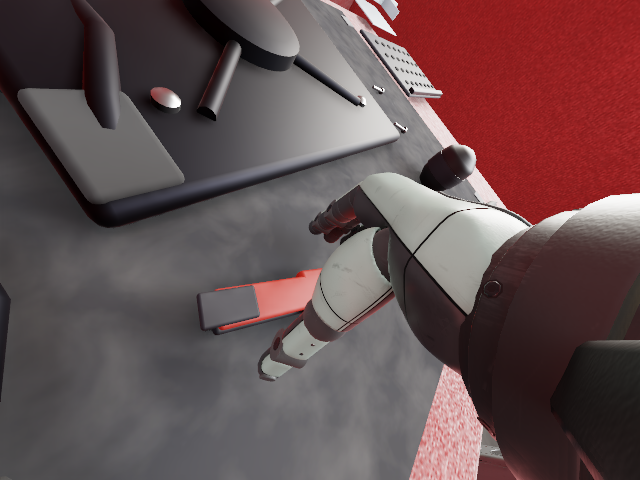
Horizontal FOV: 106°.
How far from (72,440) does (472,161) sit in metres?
0.534

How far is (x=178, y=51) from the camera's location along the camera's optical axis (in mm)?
224

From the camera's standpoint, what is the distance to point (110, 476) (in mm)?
112

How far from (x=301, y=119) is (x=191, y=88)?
120mm

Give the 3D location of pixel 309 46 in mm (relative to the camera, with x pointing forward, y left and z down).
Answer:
(399, 17, -316)

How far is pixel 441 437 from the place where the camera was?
0.853 ft

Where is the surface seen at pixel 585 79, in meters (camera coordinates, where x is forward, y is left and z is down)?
(1.380, -1.501, -0.907)

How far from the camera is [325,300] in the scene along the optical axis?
101mm

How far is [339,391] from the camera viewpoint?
19.3cm

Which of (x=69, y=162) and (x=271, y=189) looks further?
(x=271, y=189)

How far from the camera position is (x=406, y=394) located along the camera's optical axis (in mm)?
230

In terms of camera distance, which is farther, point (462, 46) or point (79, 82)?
point (462, 46)

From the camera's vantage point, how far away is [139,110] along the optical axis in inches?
6.91

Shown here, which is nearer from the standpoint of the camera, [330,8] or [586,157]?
[330,8]

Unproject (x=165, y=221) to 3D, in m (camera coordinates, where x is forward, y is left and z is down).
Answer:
(0.174, 0.110, -0.013)

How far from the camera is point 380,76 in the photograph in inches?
24.87

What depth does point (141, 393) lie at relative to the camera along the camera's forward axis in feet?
0.425

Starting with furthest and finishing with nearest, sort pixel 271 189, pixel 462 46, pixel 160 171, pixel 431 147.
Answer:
pixel 462 46 → pixel 431 147 → pixel 271 189 → pixel 160 171

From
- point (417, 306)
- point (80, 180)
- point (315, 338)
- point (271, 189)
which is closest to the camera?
point (417, 306)

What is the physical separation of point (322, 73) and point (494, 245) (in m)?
0.388

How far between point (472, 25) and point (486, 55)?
20.6 cm

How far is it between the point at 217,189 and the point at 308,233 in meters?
0.095

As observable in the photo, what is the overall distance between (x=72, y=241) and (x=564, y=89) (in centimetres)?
223.4
